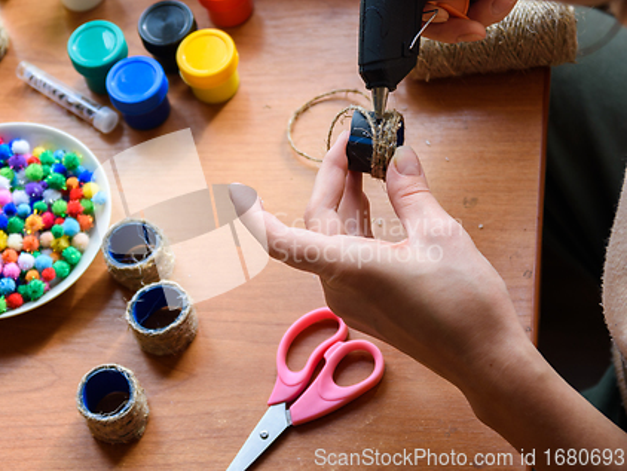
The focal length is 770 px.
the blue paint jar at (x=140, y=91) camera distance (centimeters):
53.3
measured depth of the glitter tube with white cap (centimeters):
56.2
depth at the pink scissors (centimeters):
45.1
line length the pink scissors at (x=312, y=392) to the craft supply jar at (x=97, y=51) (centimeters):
28.6
